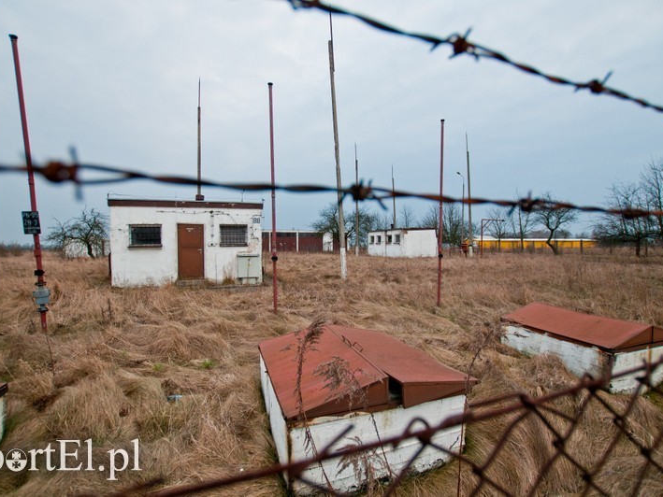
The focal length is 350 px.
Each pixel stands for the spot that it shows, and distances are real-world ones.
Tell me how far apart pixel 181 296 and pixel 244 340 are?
418cm

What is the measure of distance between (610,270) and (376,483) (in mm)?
15285

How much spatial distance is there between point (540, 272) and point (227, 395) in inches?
541

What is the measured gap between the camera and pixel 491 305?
28.5ft

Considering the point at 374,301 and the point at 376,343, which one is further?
the point at 374,301

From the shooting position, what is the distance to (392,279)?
41.8 ft

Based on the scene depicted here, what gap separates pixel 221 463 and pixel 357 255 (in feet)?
91.3

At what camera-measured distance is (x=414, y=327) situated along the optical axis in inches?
263

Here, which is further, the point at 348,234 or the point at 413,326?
the point at 348,234

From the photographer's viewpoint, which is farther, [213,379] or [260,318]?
[260,318]

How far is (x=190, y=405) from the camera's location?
354cm

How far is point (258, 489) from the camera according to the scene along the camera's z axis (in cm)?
251

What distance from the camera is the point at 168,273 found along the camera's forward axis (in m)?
11.9

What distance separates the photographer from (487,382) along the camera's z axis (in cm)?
391

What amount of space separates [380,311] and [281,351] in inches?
180

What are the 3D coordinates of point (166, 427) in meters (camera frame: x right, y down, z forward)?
(-1.52, 1.66, 3.28)

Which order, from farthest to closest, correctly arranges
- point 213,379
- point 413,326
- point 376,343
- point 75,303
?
point 75,303, point 413,326, point 213,379, point 376,343

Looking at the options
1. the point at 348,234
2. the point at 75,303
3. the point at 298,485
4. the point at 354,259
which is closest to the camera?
the point at 298,485

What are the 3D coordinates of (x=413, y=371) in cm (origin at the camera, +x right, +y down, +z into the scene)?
(65, 96, 278)

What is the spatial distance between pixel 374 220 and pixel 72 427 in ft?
163

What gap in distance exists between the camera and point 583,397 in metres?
3.43

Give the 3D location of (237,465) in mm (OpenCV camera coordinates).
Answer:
(-727, 1693, 2762)

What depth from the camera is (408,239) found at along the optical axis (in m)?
29.4
